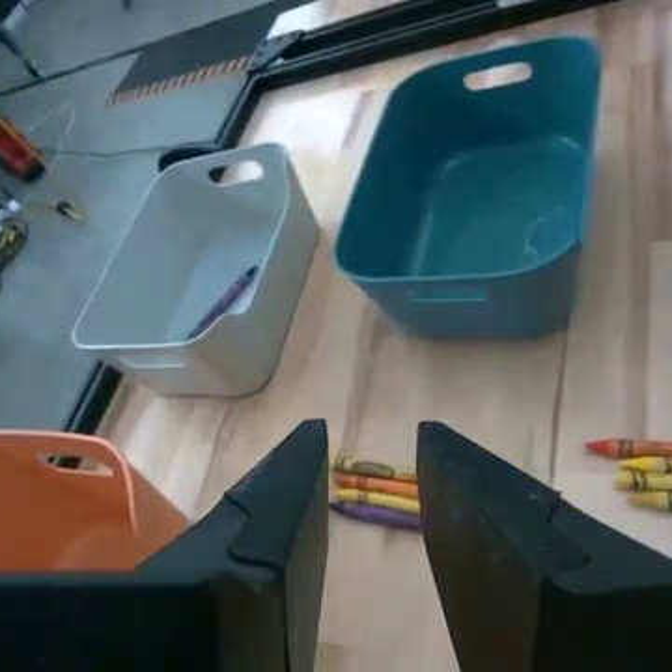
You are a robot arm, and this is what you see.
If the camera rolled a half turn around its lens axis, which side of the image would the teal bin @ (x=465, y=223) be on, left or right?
left
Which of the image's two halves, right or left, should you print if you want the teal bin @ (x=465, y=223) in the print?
right
